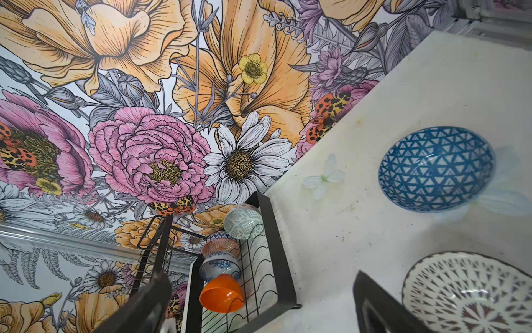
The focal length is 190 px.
Operator: How far ahead of your fingertips is the dark blue geometric bowl at pixel (x=436, y=168), counting only the way the gripper faces? (Unit: millimetres)
Robot: 196
Operator: how far left or right do the fingers have to go to be in line with the dark blue geometric bowl at pixel (x=436, y=168)
(Unit: millimetres)
Robot: right 264
